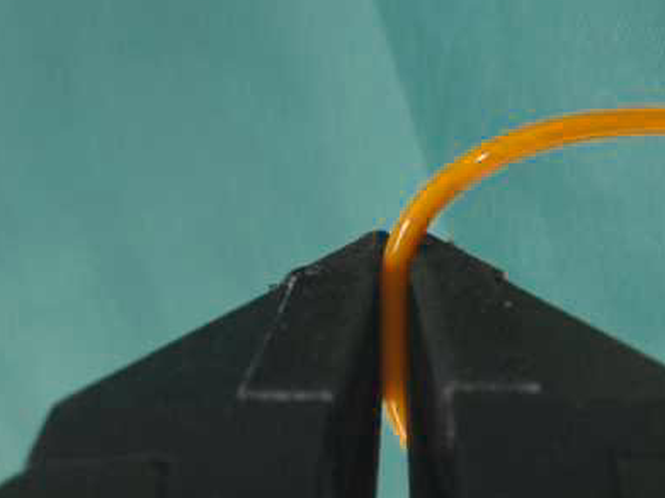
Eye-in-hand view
Between the surface at column 228, row 374 and the surface at column 409, row 90, the nearer to the camera turns out to be the surface at column 228, row 374.
Between the surface at column 51, row 493 and the surface at column 152, row 328, the nearer to the camera turns out to be the surface at column 51, row 493.
Between the surface at column 597, row 19 and the surface at column 543, row 412, the nearer to the camera turns out to be the surface at column 543, row 412.
The picture puts the surface at column 568, row 361 at a depth of 9.3 centimeters.
The straight-line distance between the surface at column 228, row 374 and the surface at column 152, row 328 is 22.0 centimeters.
